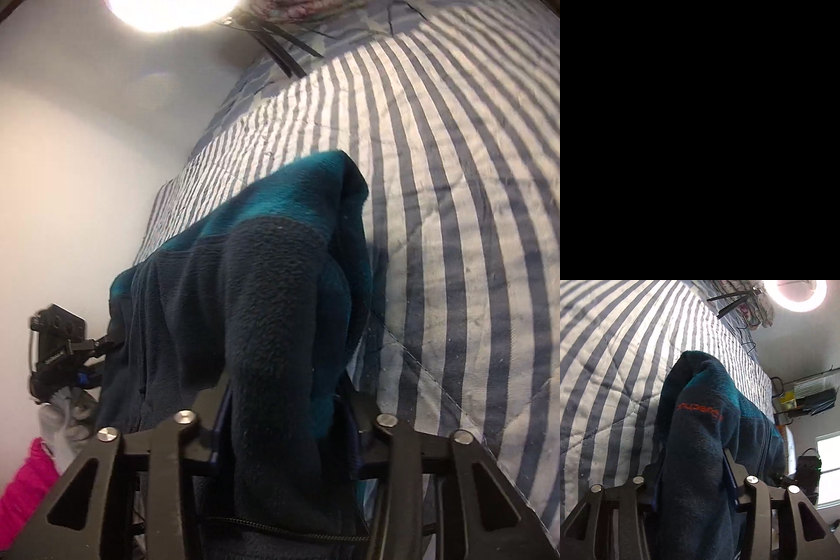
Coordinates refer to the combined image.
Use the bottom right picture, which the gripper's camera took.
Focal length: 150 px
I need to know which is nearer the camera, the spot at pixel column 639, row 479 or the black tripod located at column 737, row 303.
the spot at pixel column 639, row 479
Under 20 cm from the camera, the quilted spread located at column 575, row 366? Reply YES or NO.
YES
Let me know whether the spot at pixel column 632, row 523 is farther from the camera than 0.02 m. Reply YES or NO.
YES
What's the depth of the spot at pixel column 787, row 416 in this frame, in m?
2.850 m
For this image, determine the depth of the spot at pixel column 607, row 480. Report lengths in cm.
11.0 cm
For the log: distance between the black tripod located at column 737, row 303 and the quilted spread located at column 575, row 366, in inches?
20.7 in
